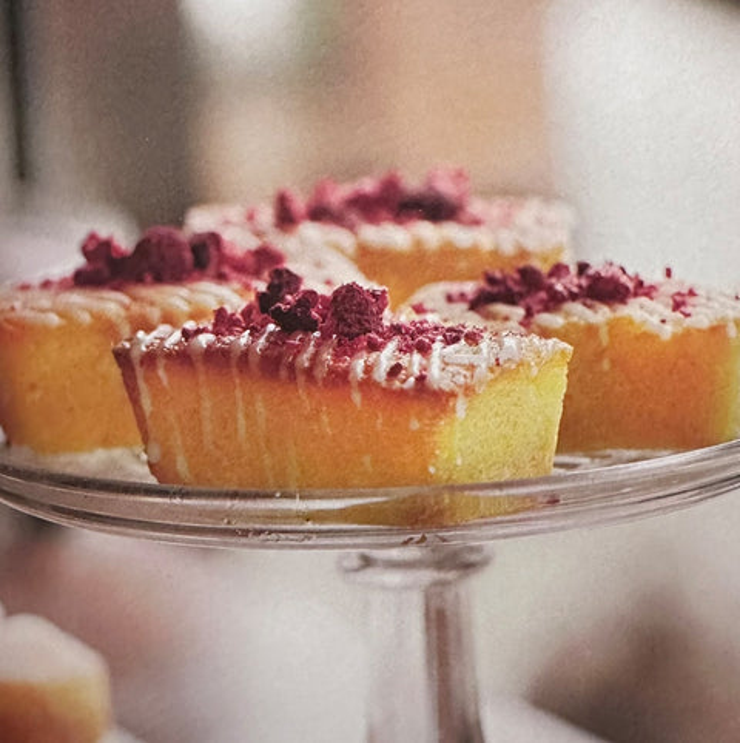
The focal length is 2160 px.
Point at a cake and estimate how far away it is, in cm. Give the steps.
Position in the image: (339, 395)
Opposite edges: (127, 389), (558, 401)
Apparent size = sqrt((558 - 127)^2 + (401 - 389)^2) = 431 px
True size: about 8.2 cm
Depth = focal length * true size / apparent size = 2160 * 8.2 / 431 = 41.1 cm
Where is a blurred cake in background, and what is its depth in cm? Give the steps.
Position in the image: (404, 227)
Opposite edges: (185, 218), (571, 236)
Apparent size = sqrt((571 - 185)^2 + (236 - 218)^2) = 386 px
True size: about 10.2 cm
Depth = focal length * true size / apparent size = 2160 * 10.2 / 386 = 57.1 cm
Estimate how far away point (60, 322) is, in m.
0.47
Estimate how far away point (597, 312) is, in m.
0.45
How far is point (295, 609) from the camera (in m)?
0.63
